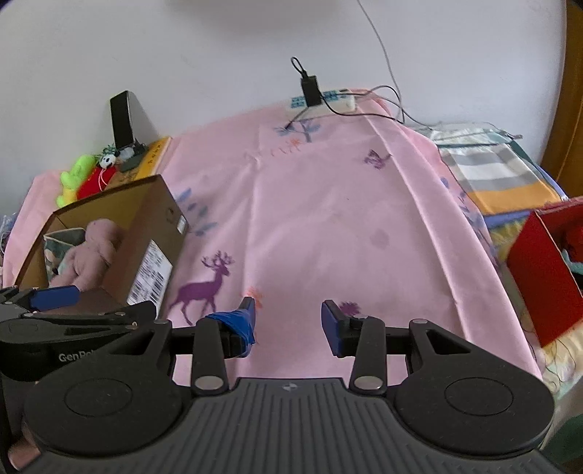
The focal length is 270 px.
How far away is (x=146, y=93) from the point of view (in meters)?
0.599

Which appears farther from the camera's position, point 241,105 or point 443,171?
point 241,105

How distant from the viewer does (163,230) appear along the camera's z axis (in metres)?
0.359

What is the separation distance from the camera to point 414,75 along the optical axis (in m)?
0.618

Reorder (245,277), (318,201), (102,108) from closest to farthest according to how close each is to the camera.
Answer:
(245,277) < (318,201) < (102,108)

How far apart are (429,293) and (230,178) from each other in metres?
0.392

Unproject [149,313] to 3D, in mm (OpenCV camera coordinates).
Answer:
(-101, 54, 168)

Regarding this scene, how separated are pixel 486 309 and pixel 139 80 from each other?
874mm

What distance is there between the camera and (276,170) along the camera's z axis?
0.480m

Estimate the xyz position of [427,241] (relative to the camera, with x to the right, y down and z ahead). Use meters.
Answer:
(0.173, 0.006, 0.316)

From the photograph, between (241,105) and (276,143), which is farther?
(241,105)

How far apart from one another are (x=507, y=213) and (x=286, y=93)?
608 mm

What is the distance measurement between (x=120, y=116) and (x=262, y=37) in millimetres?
434

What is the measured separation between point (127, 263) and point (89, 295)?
61 mm

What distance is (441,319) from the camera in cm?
25.0

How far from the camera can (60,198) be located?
1.987ft

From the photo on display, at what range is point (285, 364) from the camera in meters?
0.260

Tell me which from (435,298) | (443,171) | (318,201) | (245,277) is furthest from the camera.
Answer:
(443,171)

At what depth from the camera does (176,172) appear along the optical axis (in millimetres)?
564

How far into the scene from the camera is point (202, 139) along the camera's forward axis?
0.644 m

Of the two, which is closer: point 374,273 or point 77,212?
point 374,273

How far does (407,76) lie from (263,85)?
40.5 centimetres

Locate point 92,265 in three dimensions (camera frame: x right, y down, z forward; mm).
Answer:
(-254, 37, 278)
